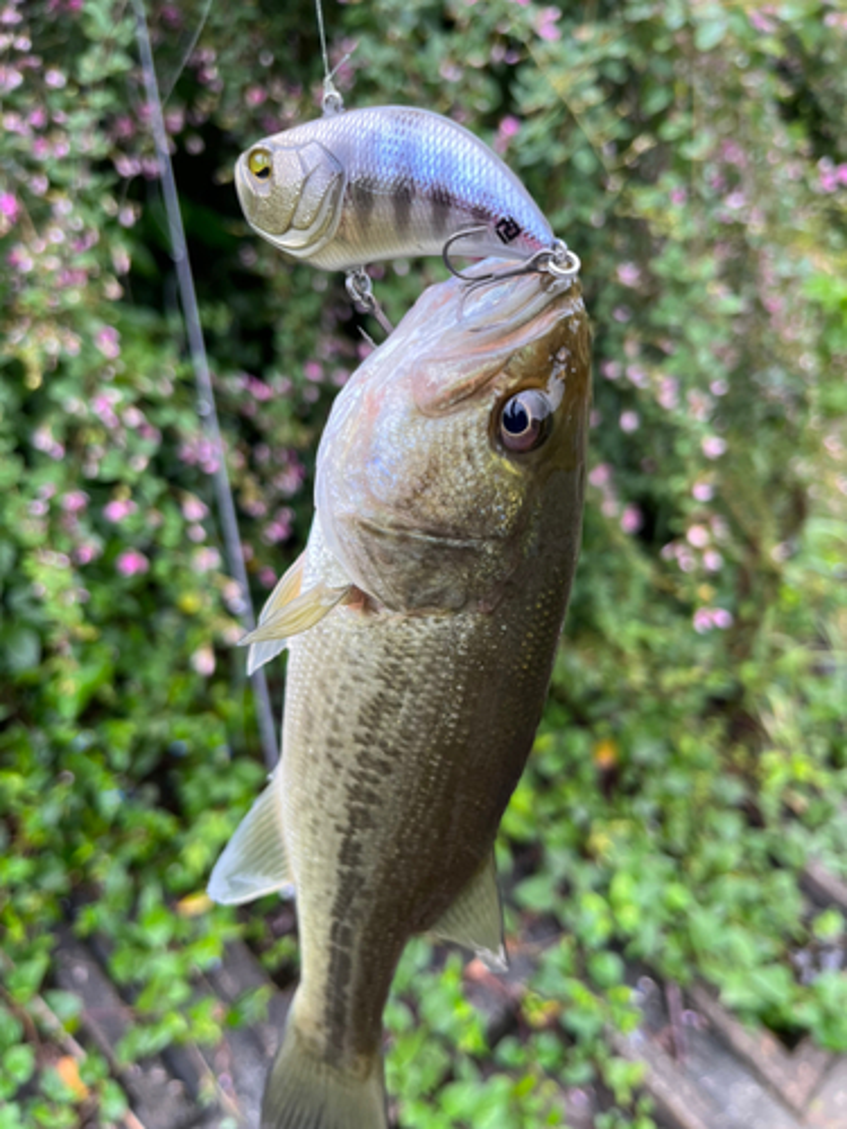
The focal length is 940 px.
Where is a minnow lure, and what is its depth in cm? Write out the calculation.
Pixel: (389, 193)
Edges: (236, 170), (574, 256)
Size in pixels = √((574 − 236)² + (256 − 170)²) = 349 px
True size ≈ 6.1 cm
Distance from the camera = focal length × true size / size in pixels = 940 × 6.1 / 349 = 16.4 cm
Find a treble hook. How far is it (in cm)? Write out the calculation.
Pixel: (534, 263)
Edges: (441, 256), (581, 265)
Size in pixels = √((581 − 441)² + (265 − 256)²) = 140 px
True size ≈ 2.5 cm
Distance from the camera = focal length × true size / size in pixels = 940 × 2.5 / 140 = 16.8 cm
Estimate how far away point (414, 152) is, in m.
0.16
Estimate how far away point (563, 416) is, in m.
0.19
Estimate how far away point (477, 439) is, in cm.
19.3
